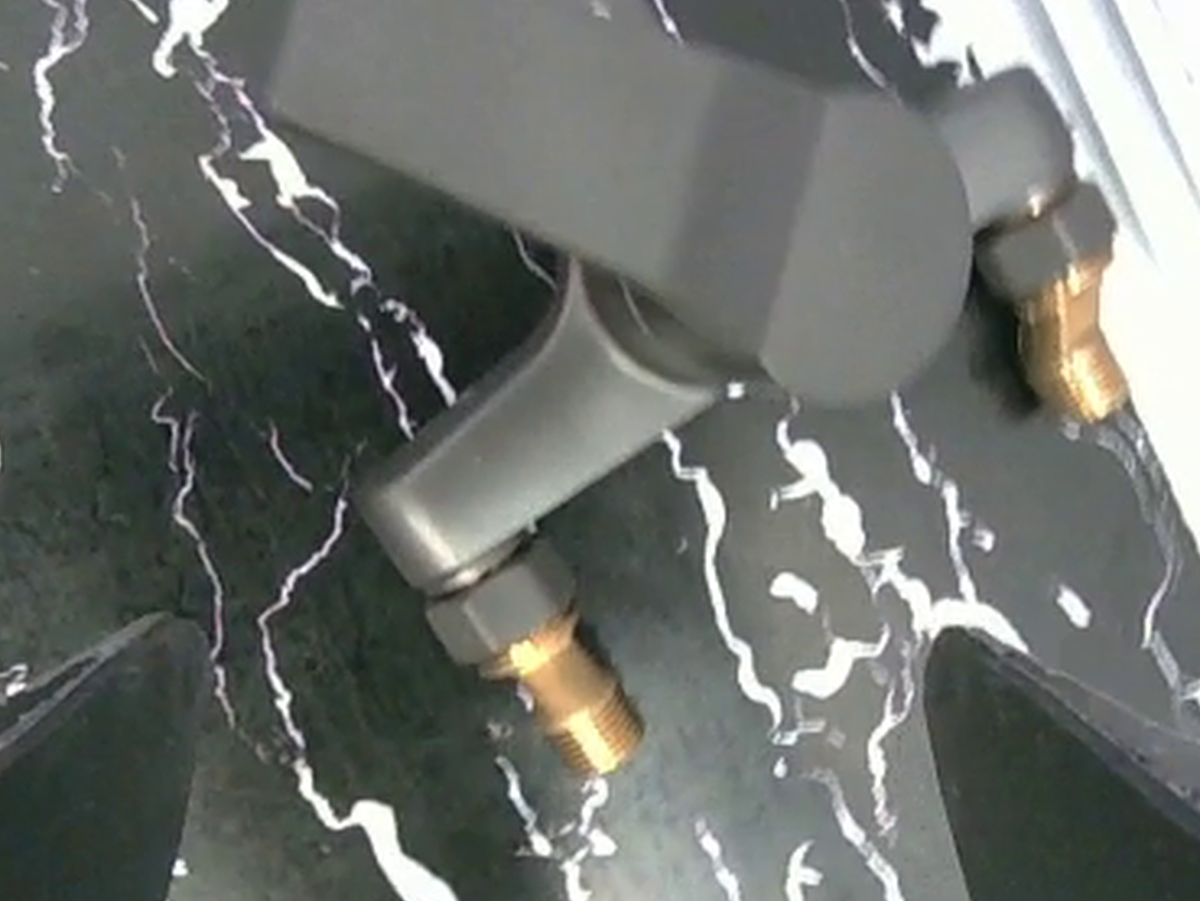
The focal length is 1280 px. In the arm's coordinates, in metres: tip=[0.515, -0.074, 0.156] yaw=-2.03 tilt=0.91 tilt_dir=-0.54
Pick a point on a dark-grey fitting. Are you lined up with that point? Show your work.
Dark-grey fitting: at (609, 170)
Spot straight below the gripper: (509, 591)
Offset right in the image: about 0.008 m
Offset up in the image: about 0.060 m
Image right, in the arm's axes = (cos(yaw), sin(yaw)) = (cos(-2.03), sin(-2.03)) = (-0.443, -0.896)
Image up, in the arm's axes = (-sin(yaw), cos(yaw)) = (0.896, -0.443)
Move = offset right * image right + offset up * image up = 0.008 * (-0.443, -0.896) + 0.060 * (0.896, -0.443) = (0.050, -0.034) m
Goal = tip + move = (0.515, -0.074) + (0.050, -0.034) = (0.565, -0.108) m
Distance to move = sqrt(0.050^2 + (-0.034)^2) = 0.060 m
Lined up (within 0.02 m)? 0.060 >= 0.02, so no
